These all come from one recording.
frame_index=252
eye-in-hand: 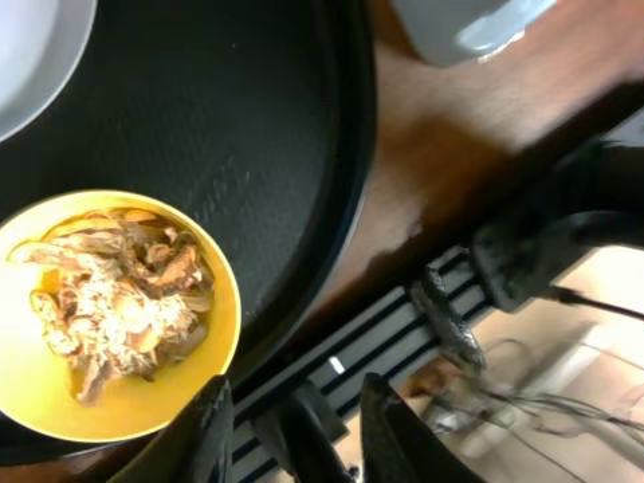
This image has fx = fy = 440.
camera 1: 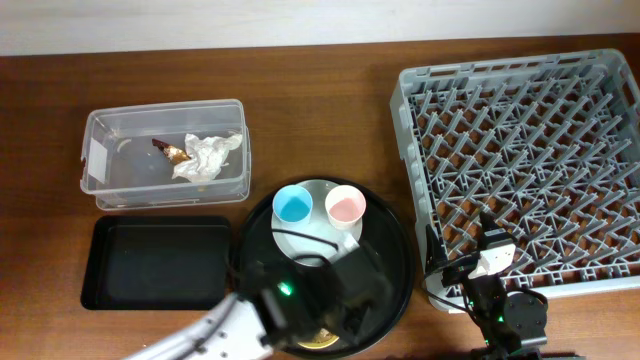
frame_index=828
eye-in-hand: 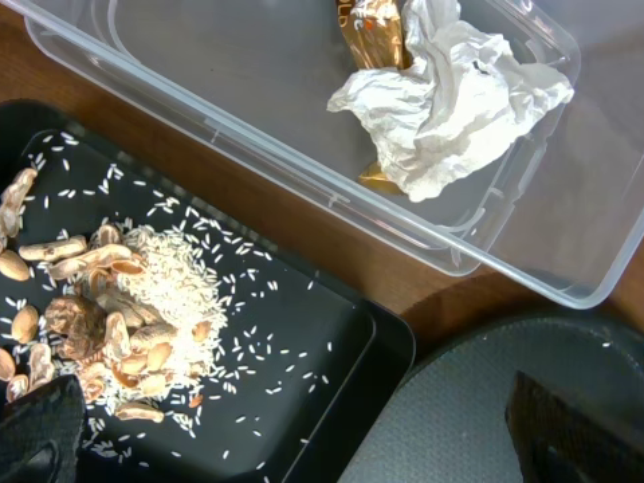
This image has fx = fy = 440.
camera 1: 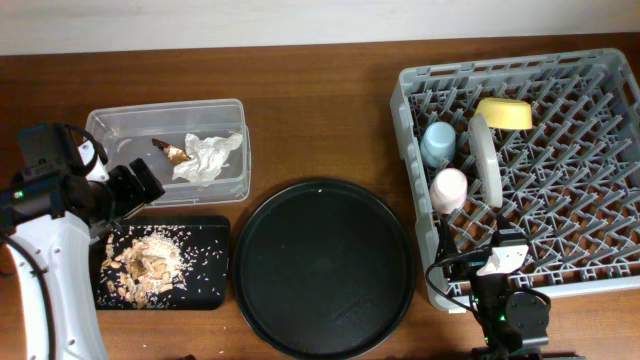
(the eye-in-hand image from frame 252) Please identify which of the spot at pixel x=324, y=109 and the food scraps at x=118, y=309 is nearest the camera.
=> food scraps at x=118, y=309
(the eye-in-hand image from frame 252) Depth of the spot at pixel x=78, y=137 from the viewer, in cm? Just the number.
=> 21.6
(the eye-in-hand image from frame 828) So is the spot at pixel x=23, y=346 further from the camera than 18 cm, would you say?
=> yes
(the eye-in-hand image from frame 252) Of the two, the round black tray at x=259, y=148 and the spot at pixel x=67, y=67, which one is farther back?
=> round black tray at x=259, y=148
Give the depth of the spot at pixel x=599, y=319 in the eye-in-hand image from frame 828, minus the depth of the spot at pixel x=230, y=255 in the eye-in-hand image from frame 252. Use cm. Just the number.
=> 10.1
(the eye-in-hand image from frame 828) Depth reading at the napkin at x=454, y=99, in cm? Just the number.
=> 24.8
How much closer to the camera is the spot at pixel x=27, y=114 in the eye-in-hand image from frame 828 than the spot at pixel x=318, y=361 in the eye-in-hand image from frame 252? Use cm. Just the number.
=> 5.6
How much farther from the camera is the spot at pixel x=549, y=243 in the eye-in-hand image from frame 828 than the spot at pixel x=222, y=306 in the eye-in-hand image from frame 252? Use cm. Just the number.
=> 4.5
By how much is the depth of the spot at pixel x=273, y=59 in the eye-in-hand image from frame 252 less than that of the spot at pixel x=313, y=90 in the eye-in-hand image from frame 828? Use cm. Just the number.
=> 3.9
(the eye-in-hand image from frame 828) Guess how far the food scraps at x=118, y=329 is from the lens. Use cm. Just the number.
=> 24.8
